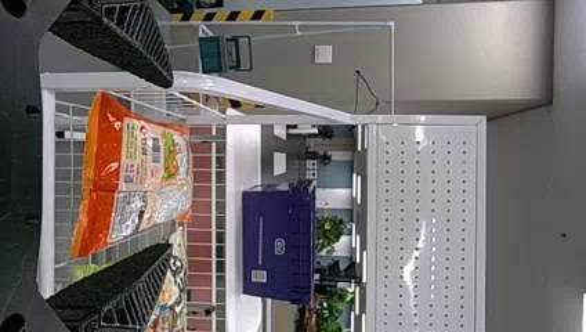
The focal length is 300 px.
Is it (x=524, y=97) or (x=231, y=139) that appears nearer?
(x=231, y=139)

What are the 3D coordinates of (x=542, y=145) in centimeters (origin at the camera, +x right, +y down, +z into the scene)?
(174.2, -13.2, 206.9)

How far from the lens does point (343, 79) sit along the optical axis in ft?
7.086

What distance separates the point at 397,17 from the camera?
213.0cm

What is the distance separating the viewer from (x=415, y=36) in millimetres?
2103

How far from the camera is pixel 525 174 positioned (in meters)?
2.237

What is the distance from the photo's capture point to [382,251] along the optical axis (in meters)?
0.497

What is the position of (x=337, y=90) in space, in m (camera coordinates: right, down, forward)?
(0.324, -0.537, 2.167)

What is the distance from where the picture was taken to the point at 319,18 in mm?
2245

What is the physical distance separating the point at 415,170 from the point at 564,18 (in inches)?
91.21

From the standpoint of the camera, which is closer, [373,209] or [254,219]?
[373,209]

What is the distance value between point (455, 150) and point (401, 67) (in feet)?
5.967

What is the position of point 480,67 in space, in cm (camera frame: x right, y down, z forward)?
(128.6, -67.2, 203.9)

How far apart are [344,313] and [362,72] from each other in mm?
8551

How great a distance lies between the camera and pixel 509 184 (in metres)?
2.440

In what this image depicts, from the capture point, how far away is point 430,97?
2081 millimetres

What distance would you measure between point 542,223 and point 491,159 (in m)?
0.816

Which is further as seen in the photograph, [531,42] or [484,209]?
[531,42]

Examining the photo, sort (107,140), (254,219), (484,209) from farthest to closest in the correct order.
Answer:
(254,219)
(484,209)
(107,140)

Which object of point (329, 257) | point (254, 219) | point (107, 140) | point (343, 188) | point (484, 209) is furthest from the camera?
point (343, 188)

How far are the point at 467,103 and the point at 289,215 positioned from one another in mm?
1599

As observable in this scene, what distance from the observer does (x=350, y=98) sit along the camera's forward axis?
2.161m

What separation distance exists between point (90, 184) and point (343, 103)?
6.570 ft
